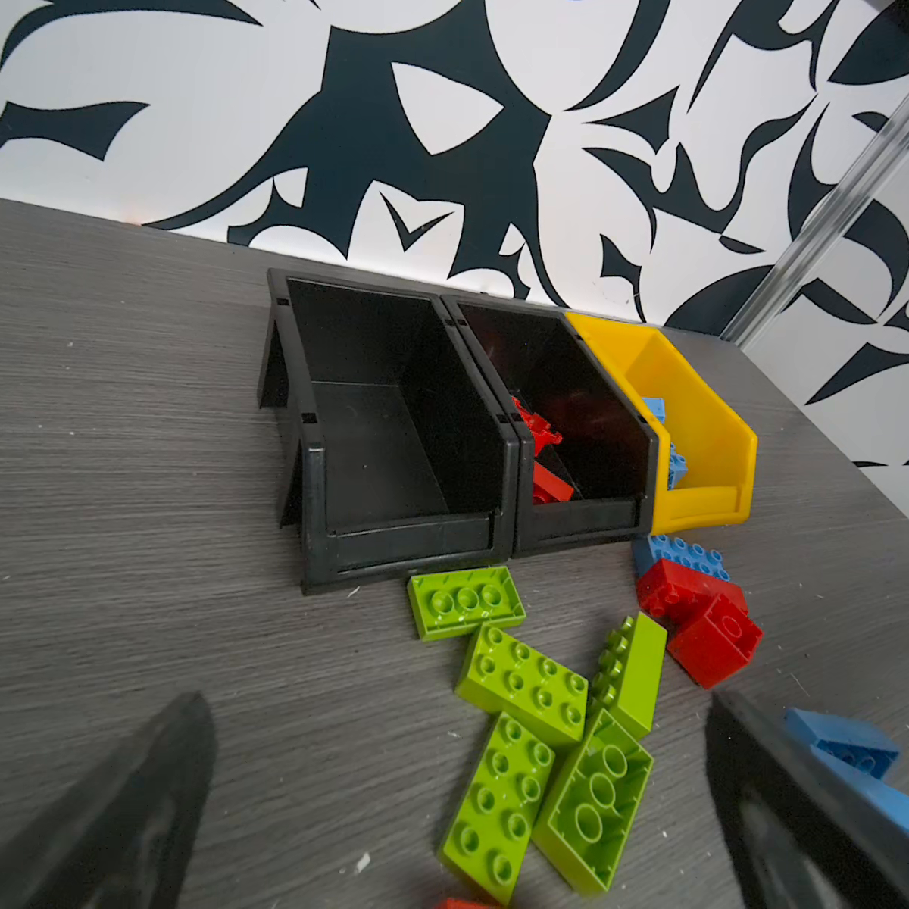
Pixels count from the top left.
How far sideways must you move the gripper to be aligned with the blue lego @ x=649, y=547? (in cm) 14.5cm right, approximately.
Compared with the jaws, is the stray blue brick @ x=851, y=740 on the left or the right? Going by the photo, right.
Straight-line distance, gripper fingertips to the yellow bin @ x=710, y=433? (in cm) My estimate: 41.3cm.
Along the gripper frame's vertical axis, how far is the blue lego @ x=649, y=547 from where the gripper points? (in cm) The gripper should go 14.1cm down.
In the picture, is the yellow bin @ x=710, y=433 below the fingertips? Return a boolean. False.
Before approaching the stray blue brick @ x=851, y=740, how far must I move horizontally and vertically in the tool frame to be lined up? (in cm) Go 23.0cm right and 18.7cm down.
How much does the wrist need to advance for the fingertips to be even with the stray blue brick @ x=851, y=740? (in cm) I'd say 12.1cm.
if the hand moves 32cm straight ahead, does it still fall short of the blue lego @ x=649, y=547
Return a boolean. False
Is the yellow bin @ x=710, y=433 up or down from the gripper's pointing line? Shift down.
